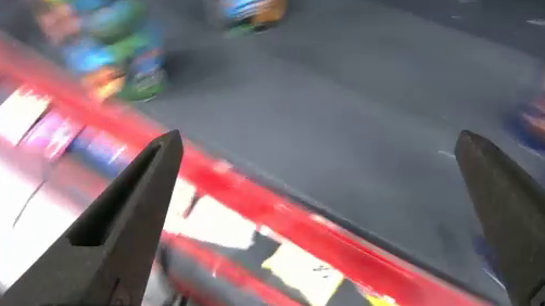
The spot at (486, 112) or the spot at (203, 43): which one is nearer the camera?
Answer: The spot at (486, 112).
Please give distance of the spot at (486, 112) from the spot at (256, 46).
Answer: About 24.9 cm.
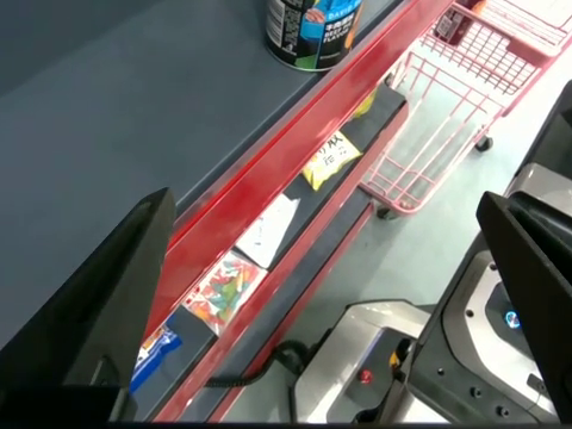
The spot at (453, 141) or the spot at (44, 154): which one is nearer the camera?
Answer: The spot at (44, 154).
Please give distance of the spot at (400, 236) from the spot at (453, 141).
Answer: About 46.4 cm.
